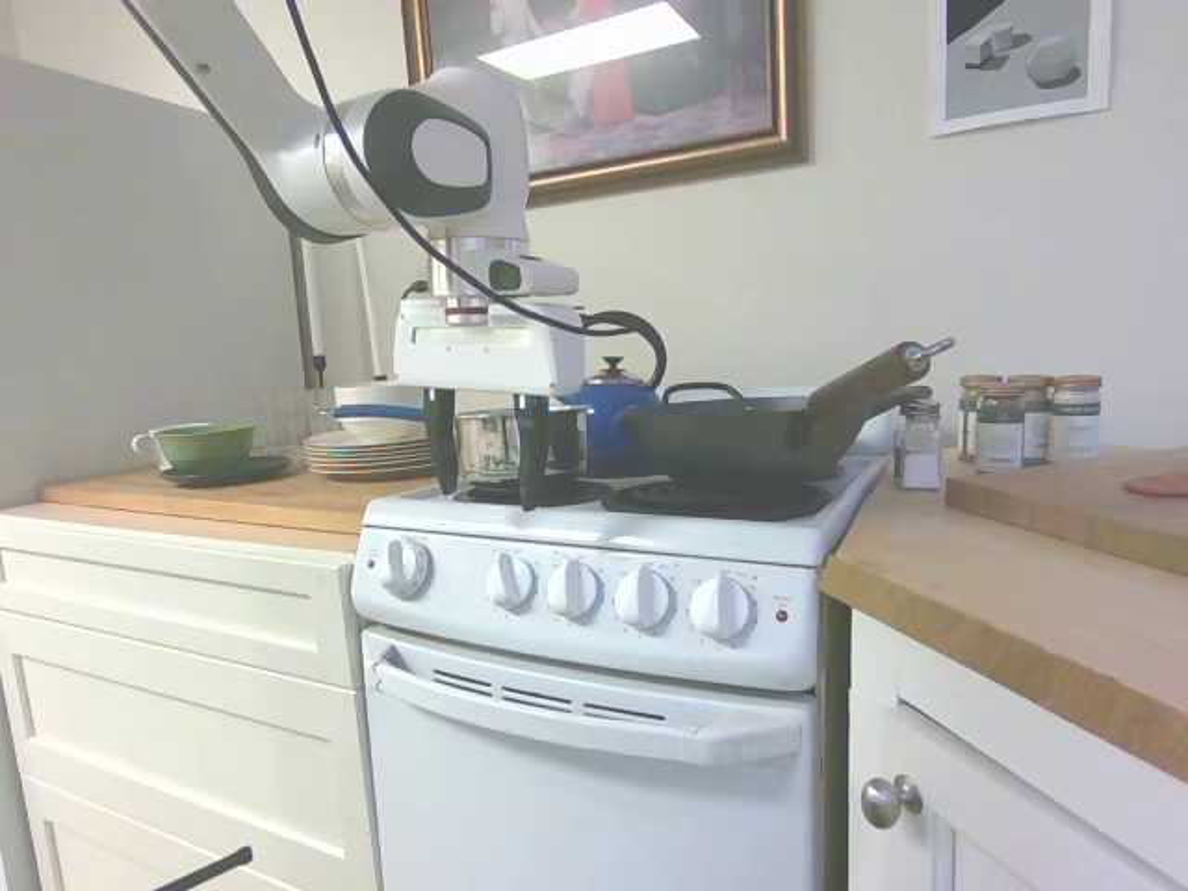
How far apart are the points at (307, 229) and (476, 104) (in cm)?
16.5
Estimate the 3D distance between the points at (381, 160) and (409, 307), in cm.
18.4
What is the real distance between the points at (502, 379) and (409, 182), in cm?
17.0
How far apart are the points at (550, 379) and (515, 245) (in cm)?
11.7
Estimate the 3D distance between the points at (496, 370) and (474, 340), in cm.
3.7
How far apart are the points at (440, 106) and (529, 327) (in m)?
0.169
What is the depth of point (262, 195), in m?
0.575
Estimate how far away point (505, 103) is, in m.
0.582
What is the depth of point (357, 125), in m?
0.499
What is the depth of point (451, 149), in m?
0.524
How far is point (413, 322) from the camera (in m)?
0.664
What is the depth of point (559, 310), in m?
0.575
